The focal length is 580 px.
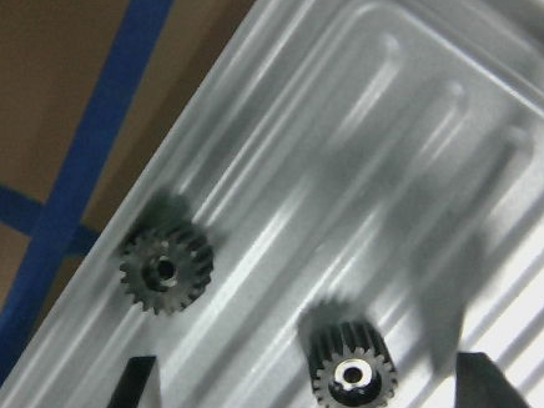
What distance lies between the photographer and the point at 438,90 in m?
0.14

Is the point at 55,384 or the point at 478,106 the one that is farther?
the point at 55,384

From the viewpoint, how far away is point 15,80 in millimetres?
145

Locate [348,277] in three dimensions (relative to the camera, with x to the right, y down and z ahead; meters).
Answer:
(0.020, 0.019, 0.153)

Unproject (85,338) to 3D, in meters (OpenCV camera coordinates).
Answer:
(-0.050, 0.036, 0.157)

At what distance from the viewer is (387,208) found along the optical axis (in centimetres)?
14.8

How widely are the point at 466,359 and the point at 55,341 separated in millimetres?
105

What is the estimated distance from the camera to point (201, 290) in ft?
0.47

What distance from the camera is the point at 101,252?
144mm

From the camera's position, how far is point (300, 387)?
0.16m

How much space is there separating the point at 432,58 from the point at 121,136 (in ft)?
0.26

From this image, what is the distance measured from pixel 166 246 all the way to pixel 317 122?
4.8 cm

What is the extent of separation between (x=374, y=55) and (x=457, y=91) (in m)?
0.02

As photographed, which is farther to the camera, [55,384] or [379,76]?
[55,384]

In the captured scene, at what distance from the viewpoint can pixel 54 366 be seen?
15.9 centimetres

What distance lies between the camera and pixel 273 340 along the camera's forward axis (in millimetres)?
158

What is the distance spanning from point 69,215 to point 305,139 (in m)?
0.07

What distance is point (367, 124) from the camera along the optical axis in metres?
0.14

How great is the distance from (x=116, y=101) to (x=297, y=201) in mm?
53

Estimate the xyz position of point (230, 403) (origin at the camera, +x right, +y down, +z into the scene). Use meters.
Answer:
(-0.012, 0.055, 0.163)
